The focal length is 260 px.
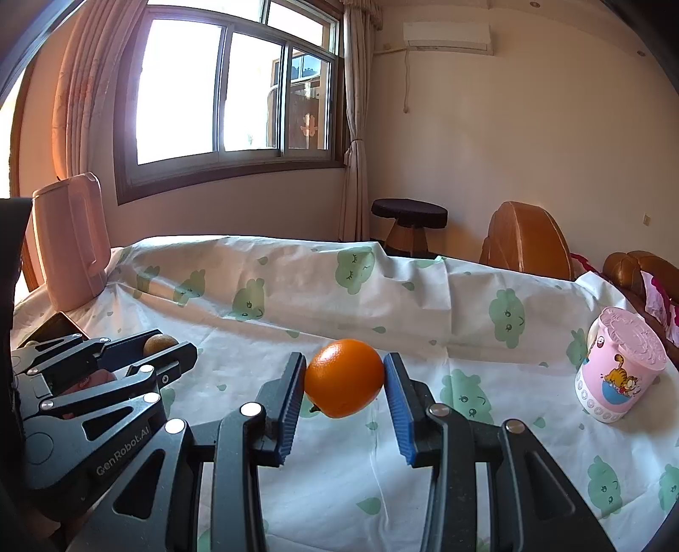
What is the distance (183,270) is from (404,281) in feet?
0.952

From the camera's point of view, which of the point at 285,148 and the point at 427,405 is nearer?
the point at 427,405

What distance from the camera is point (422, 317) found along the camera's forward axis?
24.4 centimetres

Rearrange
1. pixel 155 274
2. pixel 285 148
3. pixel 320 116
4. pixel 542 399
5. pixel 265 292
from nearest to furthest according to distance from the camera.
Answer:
pixel 542 399, pixel 265 292, pixel 155 274, pixel 285 148, pixel 320 116

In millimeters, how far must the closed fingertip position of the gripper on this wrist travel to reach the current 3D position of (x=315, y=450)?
74

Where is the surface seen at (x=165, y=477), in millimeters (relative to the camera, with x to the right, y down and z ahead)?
(-44, 47, 41)

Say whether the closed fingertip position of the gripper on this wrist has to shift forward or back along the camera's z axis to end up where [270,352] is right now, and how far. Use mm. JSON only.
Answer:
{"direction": "forward", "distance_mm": 104}

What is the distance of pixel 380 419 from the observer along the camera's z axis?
172 millimetres

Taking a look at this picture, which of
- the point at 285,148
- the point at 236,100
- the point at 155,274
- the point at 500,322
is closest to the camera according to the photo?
the point at 500,322

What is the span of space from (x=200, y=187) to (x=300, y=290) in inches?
46.79

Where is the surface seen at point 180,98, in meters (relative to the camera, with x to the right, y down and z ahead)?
(-0.829, -0.995, 0.860)

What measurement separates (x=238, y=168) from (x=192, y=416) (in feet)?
4.705

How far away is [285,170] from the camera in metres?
1.568

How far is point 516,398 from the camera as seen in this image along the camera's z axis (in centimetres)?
17.8

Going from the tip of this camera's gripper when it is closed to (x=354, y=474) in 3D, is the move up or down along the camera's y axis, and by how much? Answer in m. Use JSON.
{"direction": "down", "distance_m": 0.077}

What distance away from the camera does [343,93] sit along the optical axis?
5.784 ft

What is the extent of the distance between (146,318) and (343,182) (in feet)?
7.089

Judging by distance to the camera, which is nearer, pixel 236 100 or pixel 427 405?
pixel 427 405

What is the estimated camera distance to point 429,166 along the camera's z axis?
2021mm

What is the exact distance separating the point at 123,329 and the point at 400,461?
0.329 metres

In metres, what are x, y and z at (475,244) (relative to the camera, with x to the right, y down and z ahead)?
(1.188, -0.431, 2.093)

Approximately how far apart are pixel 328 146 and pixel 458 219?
129.3 cm

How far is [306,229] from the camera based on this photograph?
75.95 inches

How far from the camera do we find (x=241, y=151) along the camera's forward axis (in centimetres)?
129.4

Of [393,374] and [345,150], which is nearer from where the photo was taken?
[393,374]

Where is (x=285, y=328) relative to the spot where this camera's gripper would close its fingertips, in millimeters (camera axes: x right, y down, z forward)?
(-59, 0, 129)

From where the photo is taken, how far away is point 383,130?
204.9 centimetres
